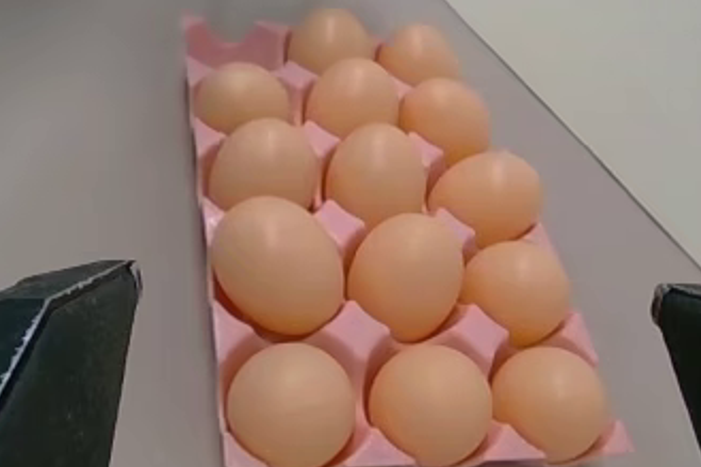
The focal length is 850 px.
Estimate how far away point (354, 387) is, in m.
0.269
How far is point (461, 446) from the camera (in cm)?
25.5
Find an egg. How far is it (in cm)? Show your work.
Position in the image: (278, 263)
Edge pixels: (232, 210), (323, 323)
Apparent size = sqrt((323 - 232)^2 + (323 - 210)^2) = 145 px
Physical size ≈ 4.7 cm
Depth = focal length * physical size / apparent size = 850 * 4.7 / 145 = 27.6 cm
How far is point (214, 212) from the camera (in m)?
0.298
